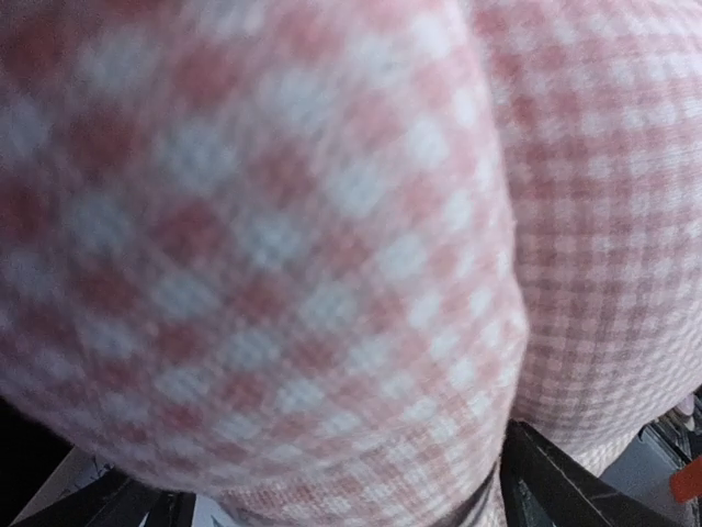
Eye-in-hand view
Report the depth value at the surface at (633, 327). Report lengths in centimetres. 6.6
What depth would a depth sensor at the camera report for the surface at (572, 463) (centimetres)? 6.6
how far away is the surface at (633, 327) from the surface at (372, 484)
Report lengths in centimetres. 6.8
